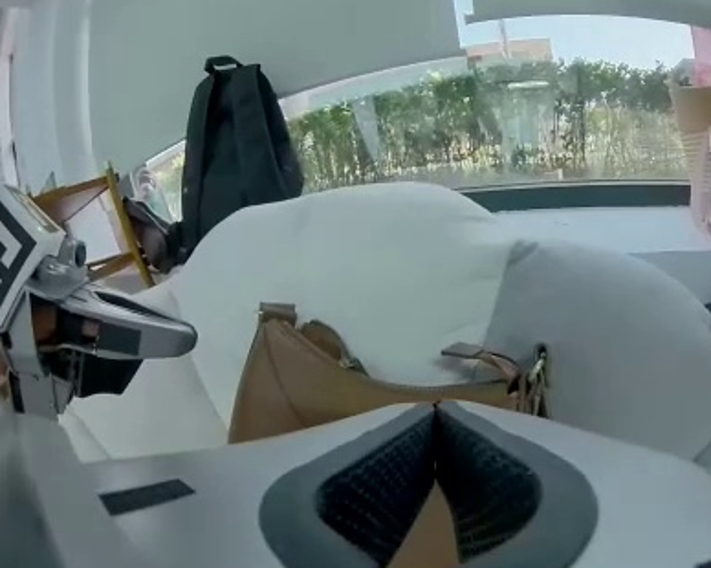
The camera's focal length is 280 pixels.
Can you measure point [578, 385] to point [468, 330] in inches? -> 4.3 in.
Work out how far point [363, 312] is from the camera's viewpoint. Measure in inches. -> 11.1 in.
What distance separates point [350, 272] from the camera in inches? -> 11.8 in.
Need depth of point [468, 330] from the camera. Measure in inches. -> 9.5 in.
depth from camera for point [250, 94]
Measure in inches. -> 22.7 in.
